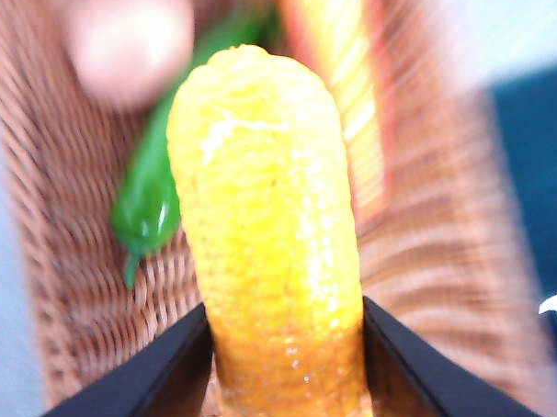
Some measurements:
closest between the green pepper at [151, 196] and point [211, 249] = point [211, 249]
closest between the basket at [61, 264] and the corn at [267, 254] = the corn
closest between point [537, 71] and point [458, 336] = point [458, 336]
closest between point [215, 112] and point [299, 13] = point [215, 112]
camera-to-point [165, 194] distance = 19.9 centimeters
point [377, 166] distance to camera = 21.4 centimeters
